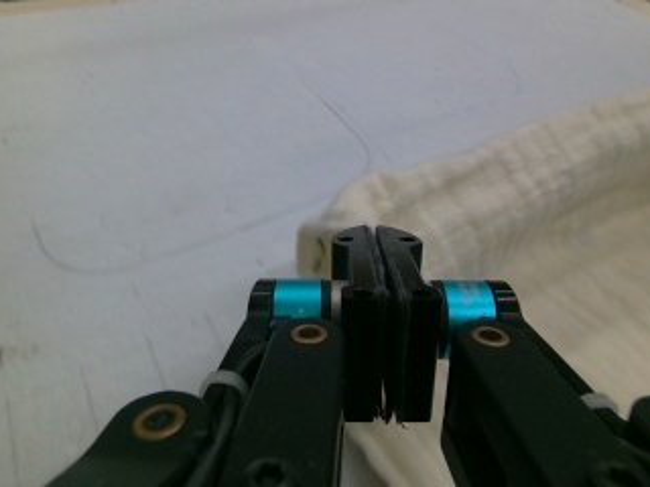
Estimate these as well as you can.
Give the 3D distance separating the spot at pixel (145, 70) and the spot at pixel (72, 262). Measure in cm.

14 cm

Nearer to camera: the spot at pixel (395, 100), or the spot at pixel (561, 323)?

the spot at pixel (561, 323)

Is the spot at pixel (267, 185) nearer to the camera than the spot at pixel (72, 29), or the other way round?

the spot at pixel (267, 185)

